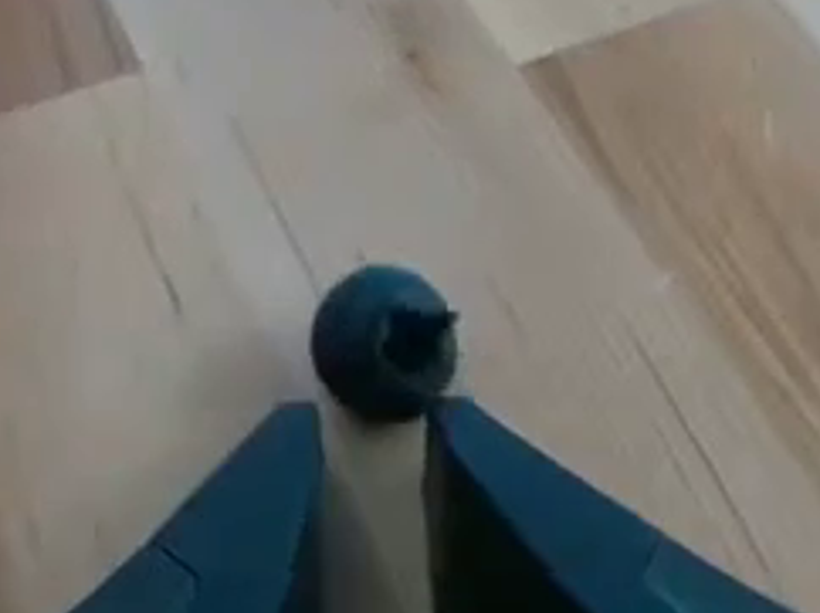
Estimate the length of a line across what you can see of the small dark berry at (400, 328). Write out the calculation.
Physical size: about 1.5 cm
Edge pixels: (334, 395), (437, 292)
Size in the image = sqrt((437 - 334)^2 + (395 - 292)^2) = 146 px
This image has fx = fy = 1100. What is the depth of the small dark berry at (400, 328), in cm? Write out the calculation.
Distance from the camera = focal length * physical size / size in the image = 1100 * 1.5 / 146 = 11.3 cm
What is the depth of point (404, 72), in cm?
13.6
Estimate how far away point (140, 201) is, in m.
0.13
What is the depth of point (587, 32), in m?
0.14
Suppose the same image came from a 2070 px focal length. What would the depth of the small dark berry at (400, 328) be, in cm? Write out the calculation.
Distance from the camera = focal length * physical size / size in the image = 2070 * 1.5 / 146 = 21.3 cm
